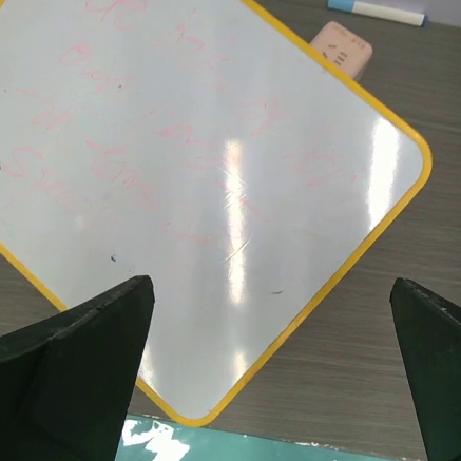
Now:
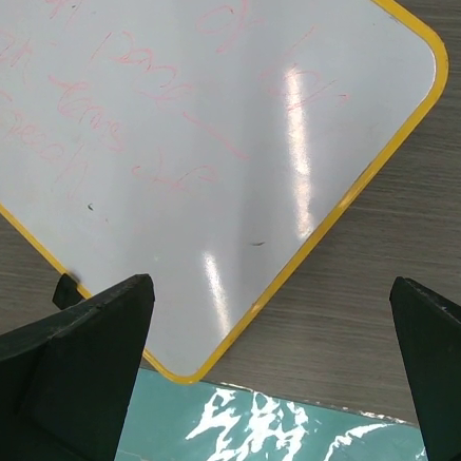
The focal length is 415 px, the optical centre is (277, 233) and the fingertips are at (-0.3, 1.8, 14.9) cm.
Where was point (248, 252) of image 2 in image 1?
[267, 300]
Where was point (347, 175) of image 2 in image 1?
[356, 238]
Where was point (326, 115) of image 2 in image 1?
[339, 190]
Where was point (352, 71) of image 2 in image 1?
[361, 159]
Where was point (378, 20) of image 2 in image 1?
[380, 125]
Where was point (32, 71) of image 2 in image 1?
[68, 134]
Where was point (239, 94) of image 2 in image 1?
[267, 169]
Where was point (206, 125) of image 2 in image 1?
[235, 191]
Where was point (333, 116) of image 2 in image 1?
[345, 191]
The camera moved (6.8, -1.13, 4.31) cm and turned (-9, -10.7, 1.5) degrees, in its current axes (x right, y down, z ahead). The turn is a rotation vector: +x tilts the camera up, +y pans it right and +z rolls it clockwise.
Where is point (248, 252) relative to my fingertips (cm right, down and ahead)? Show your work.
Same point in image 1: (267, 300)
Lens distortion: small
Without the rotation = (267, 300) rotated by (9, 10.7, -1.5) degrees = (346, 234)
Parallax in x = 346 - 248 = 98 px
Pixels from centre = 346 - 277 = 69 px
Depth = (focal length * move right - pixels from centre * move ahead) / parallax = (415 * 6.8 - 69 * 4.31) / 98 = (2822 - 297.39) / 98 = 2524.61 / 98 = 25.8 cm
Right of the camera = (x - centre x) * depth / focal length = (248 - 277) * 25.8 / 415 = -1.8 cm
Down from the camera = (y - centre y) * depth / focal length = (252 - 233) * 25.8 / 415 = 1.2 cm
From the fingertips = (right, down, depth) - fingertips = (-1.8, 1.2, 25.8) - (-0.3, 1.8, 14.9) = (-1.5, -0.6, 10.9) cm
If I closed now, would that point be between the fingertips? no
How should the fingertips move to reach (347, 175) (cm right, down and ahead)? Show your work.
Same point in image 1: (356, 238)
Lens distortion: small
Without the rotation = (356, 238) rotated by (9, 10.7, -1.5) degrees = (441, 167)
Parallax in x = 441 - 347 = 94 px
Pixels from centre = 441 - 277 = 164 px
Depth = (focal length * move right - pixels from centre * move ahead) / parallax = (415 * 6.8 - 164 * 4.31) / 94 = (2822 - 706.84) / 94 = 2115.16 / 94 = 22.5 cm
Right of the camera = (x - centre x) * depth / focal length = (347 - 277) * 22.5 / 415 = 3.8 cm
Down from the camera = (y - centre y) * depth / focal length = (175 - 233) * 22.5 / 415 = -3.1 cm
From the fingertips = (right, down, depth) - fingertips = (3.8, -3.1, 22.5) - (-0.3, 1.8, 14.9) = (4.1, -4.9, 7.6) cm
If I closed now, would that point be between the fingertips? no
